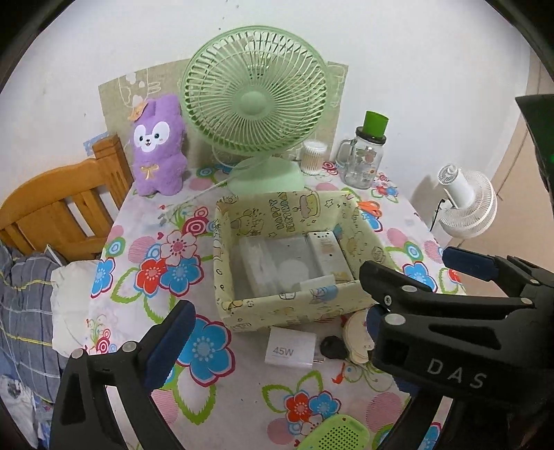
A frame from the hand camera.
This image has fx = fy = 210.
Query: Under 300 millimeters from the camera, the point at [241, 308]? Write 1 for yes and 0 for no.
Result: 1
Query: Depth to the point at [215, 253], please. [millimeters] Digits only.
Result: 214
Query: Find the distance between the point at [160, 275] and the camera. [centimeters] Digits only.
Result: 29.6
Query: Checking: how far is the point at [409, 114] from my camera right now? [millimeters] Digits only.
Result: 473
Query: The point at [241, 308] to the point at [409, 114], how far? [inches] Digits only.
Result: 27.1
